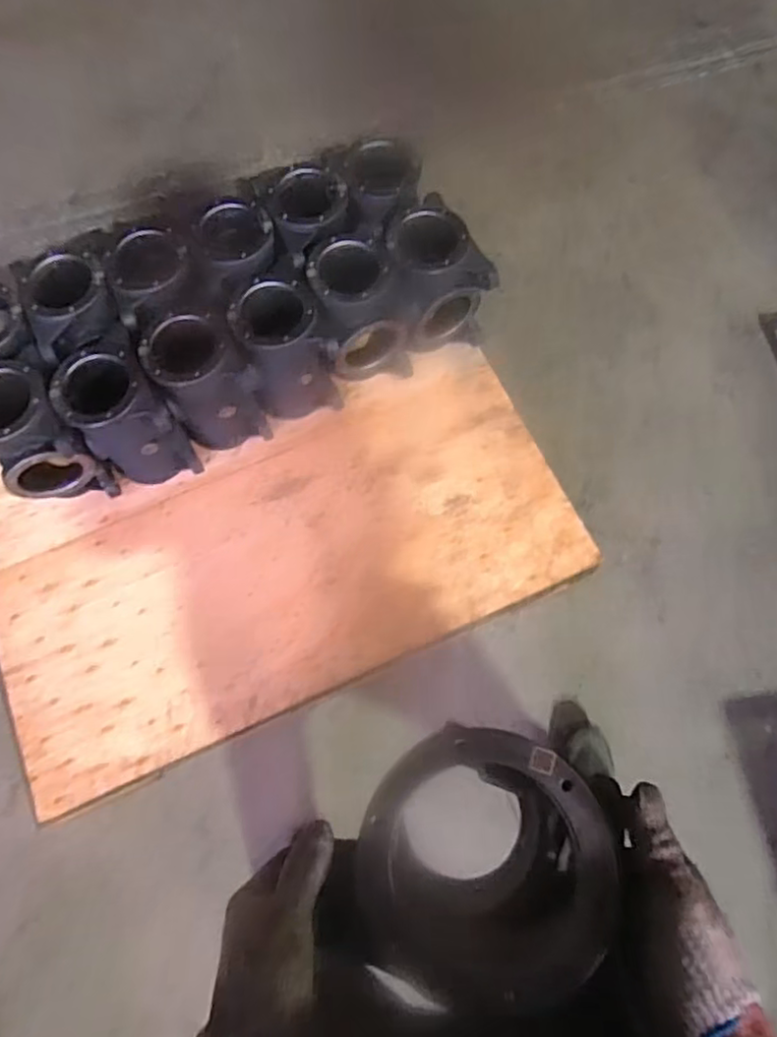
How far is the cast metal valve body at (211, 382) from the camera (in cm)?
126.7
